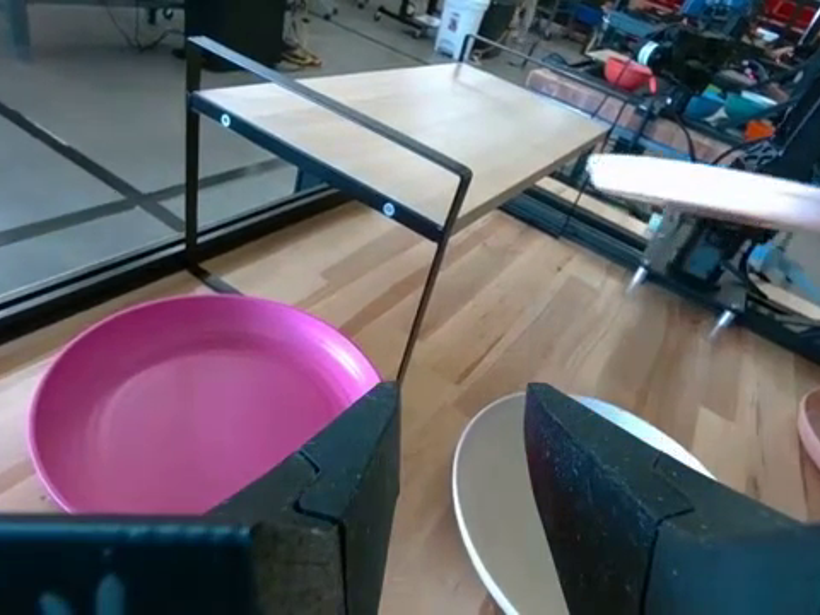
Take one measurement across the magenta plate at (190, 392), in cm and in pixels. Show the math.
Physical size: about 18.8 cm
Edge pixels: (47, 488), (307, 314)
Size in pixels = sqrt((307 - 47)^2 + (488 - 314)^2) = 313 px
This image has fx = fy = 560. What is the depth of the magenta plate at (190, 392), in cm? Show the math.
Distance = focal length * physical size / size in pixels = 560 * 18.8 / 313 = 33.6 cm
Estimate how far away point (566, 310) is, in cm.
56.6
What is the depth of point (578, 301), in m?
0.586
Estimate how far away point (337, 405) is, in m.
0.370
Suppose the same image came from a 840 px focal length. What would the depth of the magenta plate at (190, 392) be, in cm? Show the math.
Distance = focal length * physical size / size in pixels = 840 * 18.8 / 313 = 50.5 cm
